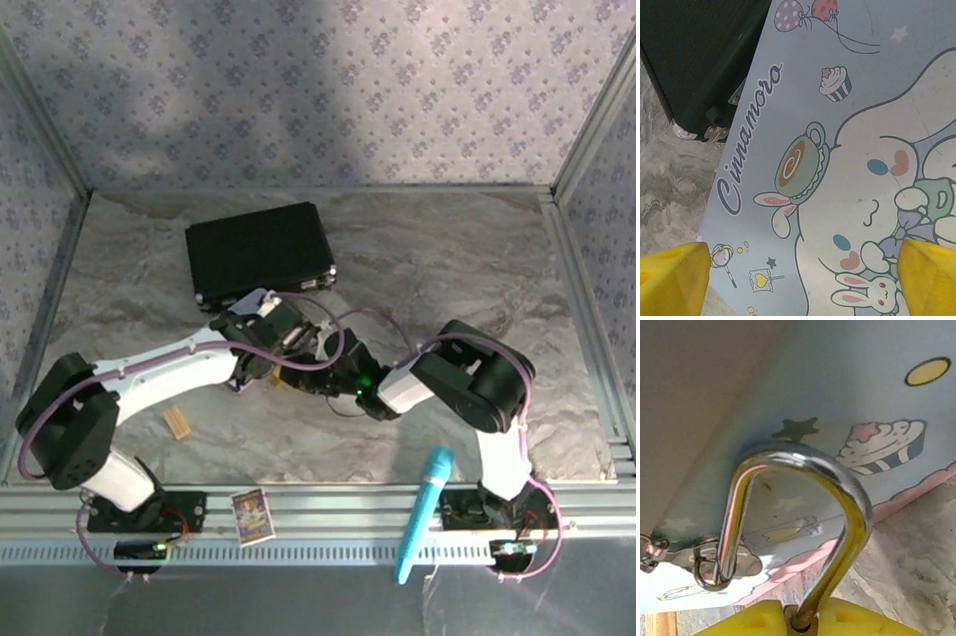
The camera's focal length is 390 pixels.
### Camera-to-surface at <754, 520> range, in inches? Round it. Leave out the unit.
3

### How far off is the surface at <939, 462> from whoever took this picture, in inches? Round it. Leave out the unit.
3

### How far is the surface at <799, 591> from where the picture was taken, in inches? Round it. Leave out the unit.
5

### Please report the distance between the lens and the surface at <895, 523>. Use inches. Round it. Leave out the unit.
4

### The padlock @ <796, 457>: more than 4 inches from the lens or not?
Nope

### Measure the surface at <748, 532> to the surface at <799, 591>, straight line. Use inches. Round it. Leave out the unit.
2

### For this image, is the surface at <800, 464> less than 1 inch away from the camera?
Nope

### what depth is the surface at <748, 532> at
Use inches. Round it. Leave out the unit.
4

